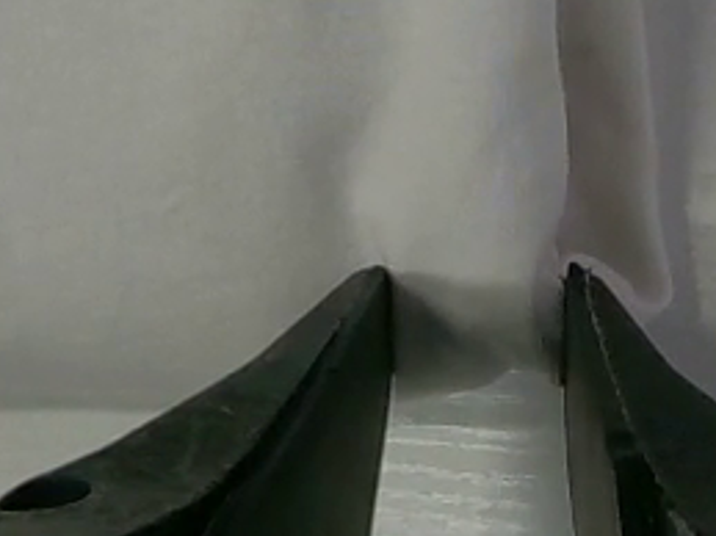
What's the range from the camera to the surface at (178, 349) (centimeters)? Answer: 17
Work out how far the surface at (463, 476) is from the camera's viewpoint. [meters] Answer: 0.17
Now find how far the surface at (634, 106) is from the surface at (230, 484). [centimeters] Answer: 10
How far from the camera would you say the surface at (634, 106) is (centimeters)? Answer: 15
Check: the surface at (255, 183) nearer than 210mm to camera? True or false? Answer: True
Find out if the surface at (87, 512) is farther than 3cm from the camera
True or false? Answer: True
